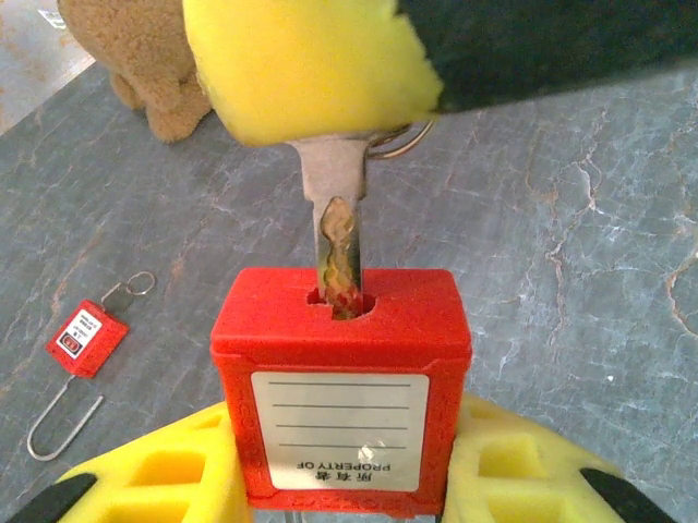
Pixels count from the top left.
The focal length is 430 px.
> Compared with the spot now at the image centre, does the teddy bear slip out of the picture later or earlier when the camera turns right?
Earlier
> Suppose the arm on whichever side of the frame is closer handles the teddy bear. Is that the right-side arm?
No
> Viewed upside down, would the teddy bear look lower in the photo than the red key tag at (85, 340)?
Yes
